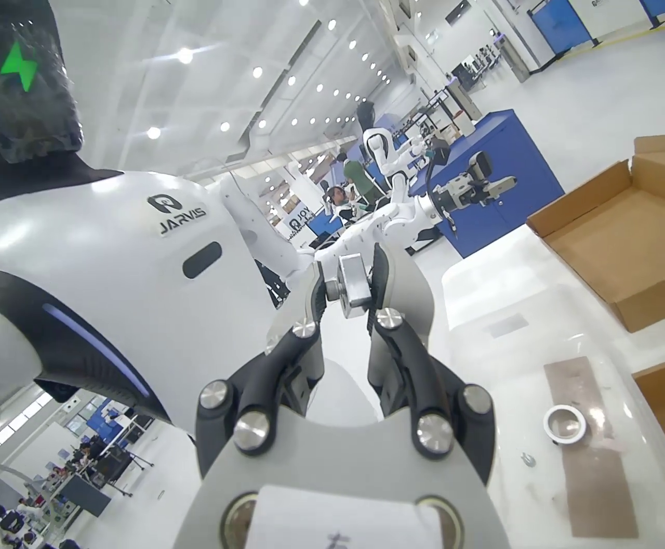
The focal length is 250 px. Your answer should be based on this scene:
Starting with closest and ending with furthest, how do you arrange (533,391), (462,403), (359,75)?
(462,403), (533,391), (359,75)

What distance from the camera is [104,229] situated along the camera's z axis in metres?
0.229

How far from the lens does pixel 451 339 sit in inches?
17.15

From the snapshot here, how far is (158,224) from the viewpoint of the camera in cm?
25.8

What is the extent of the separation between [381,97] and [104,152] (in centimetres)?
584.3

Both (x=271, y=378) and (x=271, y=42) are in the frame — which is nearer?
(x=271, y=378)

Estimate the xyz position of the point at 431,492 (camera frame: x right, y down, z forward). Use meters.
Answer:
(0.018, 0.047, 0.049)

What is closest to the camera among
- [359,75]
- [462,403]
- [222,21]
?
[462,403]

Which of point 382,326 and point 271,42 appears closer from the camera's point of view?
point 382,326

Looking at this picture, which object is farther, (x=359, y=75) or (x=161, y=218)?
(x=359, y=75)

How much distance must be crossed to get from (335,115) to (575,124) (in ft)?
16.700

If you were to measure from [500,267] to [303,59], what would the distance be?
6.218 m

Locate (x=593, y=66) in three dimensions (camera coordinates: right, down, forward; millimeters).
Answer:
(3428, -2727, 3131)

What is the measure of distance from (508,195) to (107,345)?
1.744 meters

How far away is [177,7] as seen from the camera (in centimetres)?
266.4

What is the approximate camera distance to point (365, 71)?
5.820m

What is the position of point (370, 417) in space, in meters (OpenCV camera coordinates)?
(0.052, 0.301, 0.479)

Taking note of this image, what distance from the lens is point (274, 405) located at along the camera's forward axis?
0.212ft

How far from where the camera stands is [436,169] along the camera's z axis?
4.928 ft

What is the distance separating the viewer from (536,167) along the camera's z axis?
1.323 meters

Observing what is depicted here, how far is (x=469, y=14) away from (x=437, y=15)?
0.703 m

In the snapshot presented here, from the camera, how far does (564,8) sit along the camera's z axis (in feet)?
11.507
